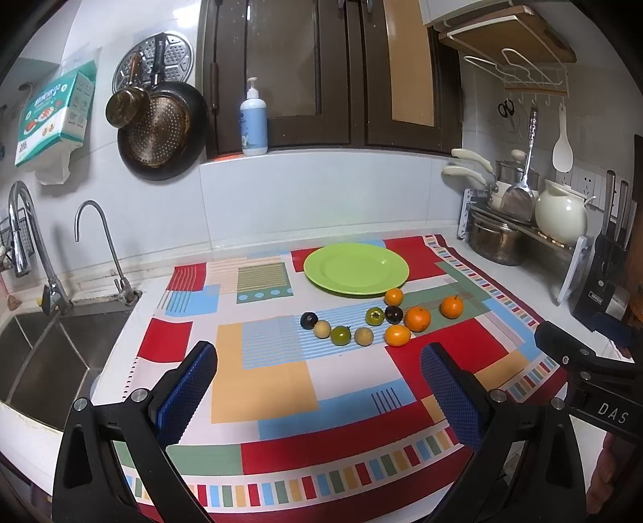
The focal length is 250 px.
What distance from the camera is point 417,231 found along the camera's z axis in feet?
2.131

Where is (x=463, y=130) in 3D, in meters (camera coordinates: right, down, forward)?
(0.472, -0.465, 0.606)

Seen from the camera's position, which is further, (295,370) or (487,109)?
(487,109)

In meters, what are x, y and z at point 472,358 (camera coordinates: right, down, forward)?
(0.223, 0.124, 0.293)

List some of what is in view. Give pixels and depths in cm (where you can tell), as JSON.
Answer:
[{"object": "soap bottle", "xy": [254, 120], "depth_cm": 44.6}, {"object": "colourful patterned cloth", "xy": [281, 386], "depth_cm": 27.9}, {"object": "sink", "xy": [44, 354]}, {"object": "empty green plate", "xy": [356, 268], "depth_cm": 53.0}]

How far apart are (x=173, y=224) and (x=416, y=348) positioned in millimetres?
561

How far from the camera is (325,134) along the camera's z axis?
1.815 feet

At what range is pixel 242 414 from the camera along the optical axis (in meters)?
0.241

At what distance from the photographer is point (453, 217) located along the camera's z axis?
26.75 inches

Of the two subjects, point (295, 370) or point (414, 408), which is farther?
point (295, 370)

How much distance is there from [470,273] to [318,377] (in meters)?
0.439

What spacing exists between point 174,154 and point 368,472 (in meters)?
0.593

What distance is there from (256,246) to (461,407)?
0.550 metres

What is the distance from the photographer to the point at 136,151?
1.193 ft

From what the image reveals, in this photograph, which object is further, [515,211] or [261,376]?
[515,211]

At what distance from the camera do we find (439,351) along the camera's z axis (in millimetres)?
92

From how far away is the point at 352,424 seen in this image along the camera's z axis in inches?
9.08

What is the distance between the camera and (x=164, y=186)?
457mm
